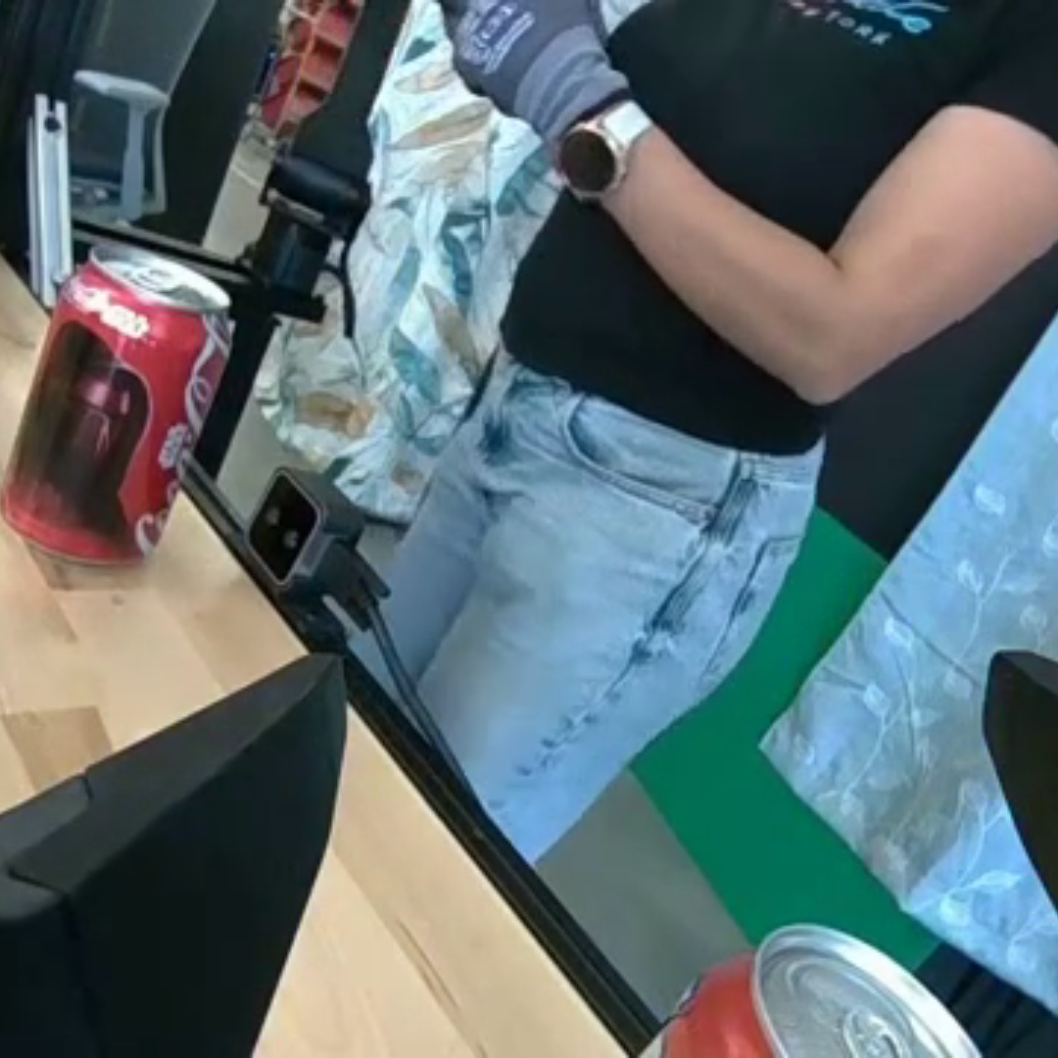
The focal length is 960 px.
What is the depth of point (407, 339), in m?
2.310
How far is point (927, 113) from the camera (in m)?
0.566
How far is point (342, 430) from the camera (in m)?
2.390
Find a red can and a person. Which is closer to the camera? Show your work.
Red can: pixel (107, 409), depth ≈ 37.5 cm
Person: pixel (759, 265), depth ≈ 55.0 cm
Depths: 37.5 < 55.0
Answer: red can
